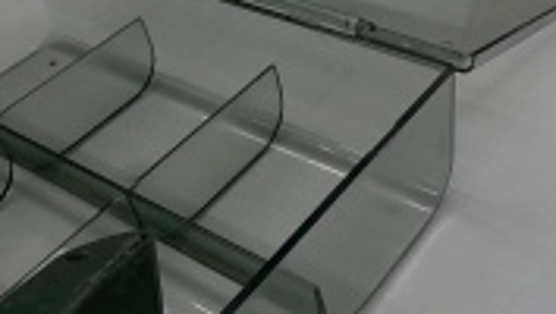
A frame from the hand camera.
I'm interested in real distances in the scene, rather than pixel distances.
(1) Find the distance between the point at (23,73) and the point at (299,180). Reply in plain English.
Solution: Measured point to point, the point at (23,73) and the point at (299,180) are 130 millimeters apart.
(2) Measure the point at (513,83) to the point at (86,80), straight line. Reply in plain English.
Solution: As the crow flies, the point at (513,83) to the point at (86,80) is 140 millimeters.
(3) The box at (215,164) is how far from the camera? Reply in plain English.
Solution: The distance between the lens and the box at (215,164) is 210 millimeters.
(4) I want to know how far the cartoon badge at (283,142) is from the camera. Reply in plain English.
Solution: I don't see the cartoon badge anywhere in the frame.
